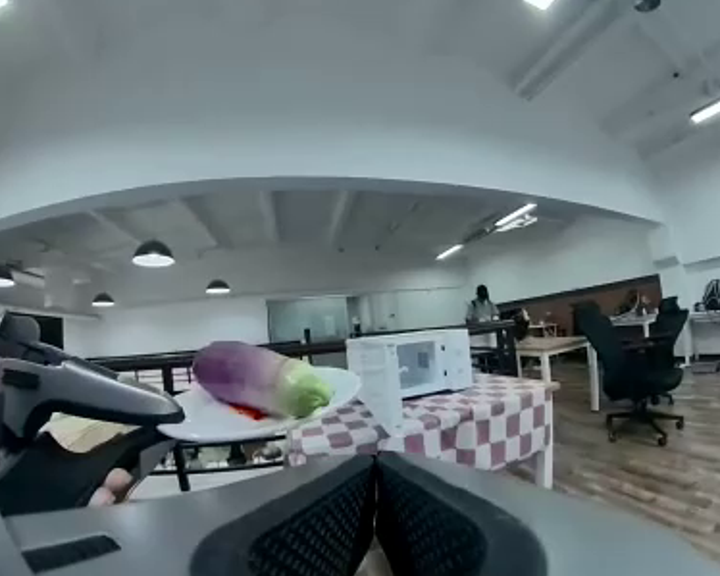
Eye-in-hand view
[request] I want the one farther from the camera, the white microwave at (x=416, y=365) or the checkered table at (x=472, y=417). Reply in plain English.
[reply] The white microwave.
[request] what is distance of point (x=439, y=299) to the camera
Reply in plain English.
[reply] Roughly 645 centimeters from the viewpoint.
[request] Depth of point (x=405, y=257) from the viewer? Reply in plain English.
[reply] 658 centimeters, roughly.
[request] From the camera's point of view, is point (x=391, y=60) more than 100 centimeters away? True or false?
[reply] true
[request] Next: point (x=466, y=413) or point (x=565, y=278), which is closer to the camera? Reply in plain English.
[reply] Point (x=466, y=413) is in front.
[request] Depth reading at point (x=503, y=393)? Reply in plain English.
[reply] Around 95 centimeters.
[request] Estimate depth: point (x=360, y=54). Reply in plain English.
[reply] It's about 227 centimeters away.
